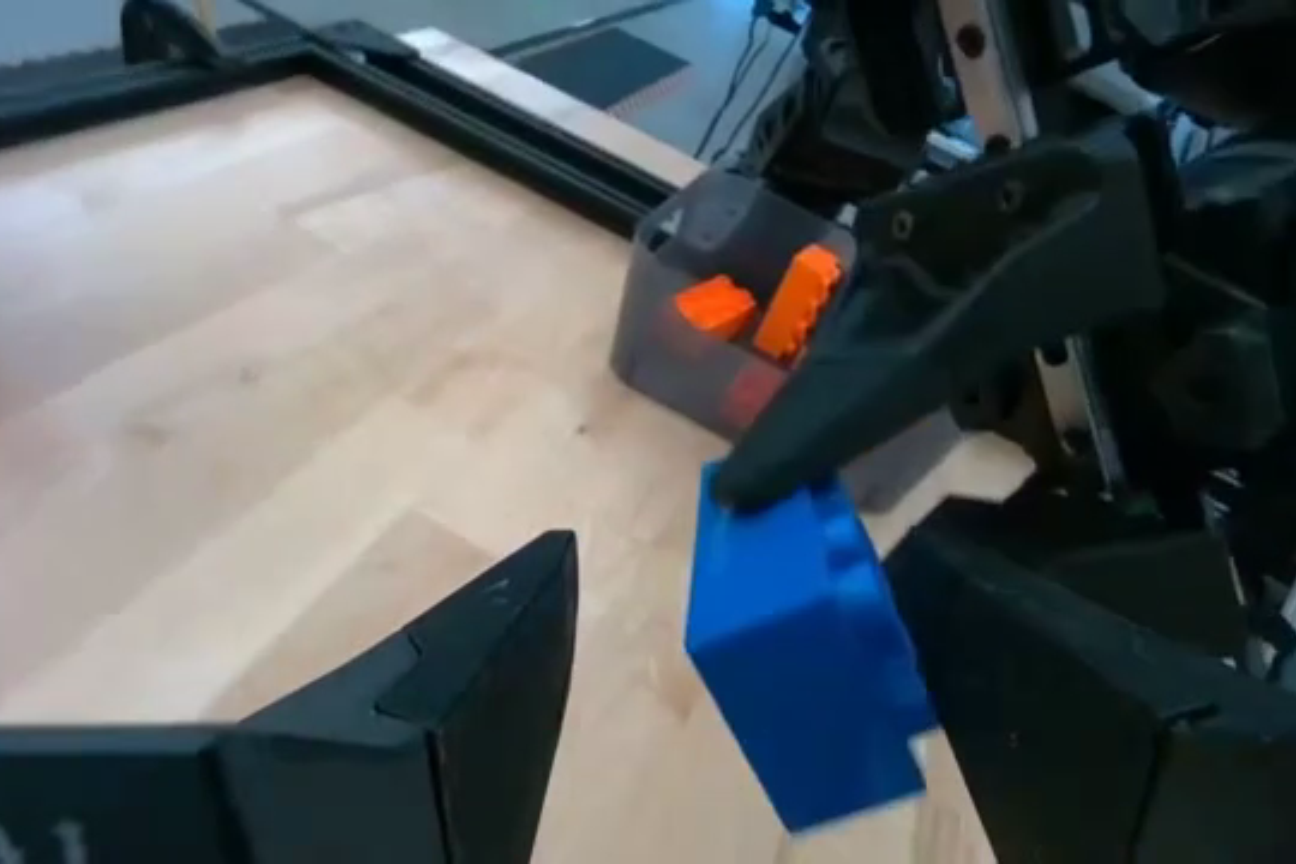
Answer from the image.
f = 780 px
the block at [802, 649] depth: 0.097 meters.
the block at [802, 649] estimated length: 0.046 meters.
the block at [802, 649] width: 0.026 meters.
